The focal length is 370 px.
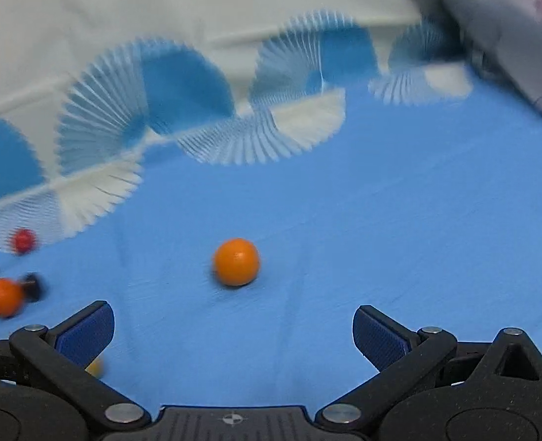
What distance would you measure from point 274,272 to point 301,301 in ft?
0.13

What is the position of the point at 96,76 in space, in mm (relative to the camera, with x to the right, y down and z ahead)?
(-235, -198, 437)

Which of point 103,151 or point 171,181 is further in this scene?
point 103,151

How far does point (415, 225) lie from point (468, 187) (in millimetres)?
95

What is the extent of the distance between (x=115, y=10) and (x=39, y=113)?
0.583 feet

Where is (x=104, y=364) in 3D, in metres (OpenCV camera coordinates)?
(-0.125, 0.110, 0.246)

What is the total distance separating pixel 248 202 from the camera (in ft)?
1.25

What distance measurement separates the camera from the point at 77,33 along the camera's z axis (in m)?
0.40

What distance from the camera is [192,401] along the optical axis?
0.724 feet

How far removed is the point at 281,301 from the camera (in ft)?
0.92

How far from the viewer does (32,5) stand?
1.177 feet

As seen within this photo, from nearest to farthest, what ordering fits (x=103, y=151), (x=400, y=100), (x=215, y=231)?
(x=215, y=231) → (x=103, y=151) → (x=400, y=100)

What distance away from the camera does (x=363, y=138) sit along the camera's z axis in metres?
0.46

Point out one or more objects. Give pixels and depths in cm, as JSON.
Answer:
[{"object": "lone orange fruit", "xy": [236, 262], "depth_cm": 28.5}, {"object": "blue cloth", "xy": [411, 234], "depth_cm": 31.8}]

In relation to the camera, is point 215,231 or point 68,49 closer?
point 215,231

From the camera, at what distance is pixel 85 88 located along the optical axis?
436 mm

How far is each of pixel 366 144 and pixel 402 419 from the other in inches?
16.55

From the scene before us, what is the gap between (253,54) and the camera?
0.52 metres
